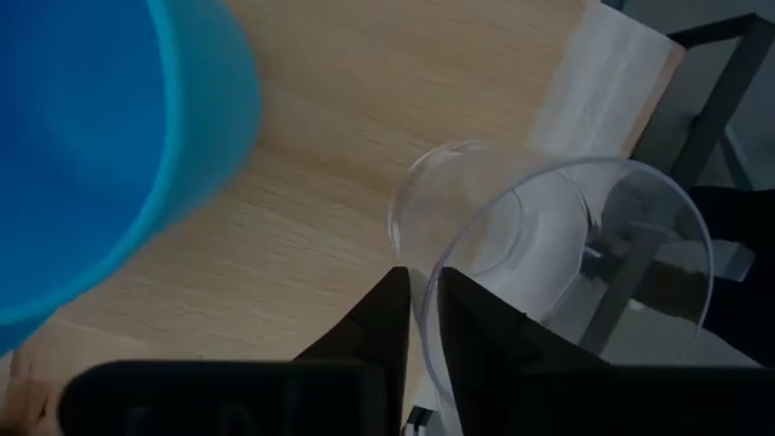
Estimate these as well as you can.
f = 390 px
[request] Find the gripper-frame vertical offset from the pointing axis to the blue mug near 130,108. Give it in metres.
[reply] up 0.046
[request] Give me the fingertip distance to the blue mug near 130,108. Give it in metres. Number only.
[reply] 0.119
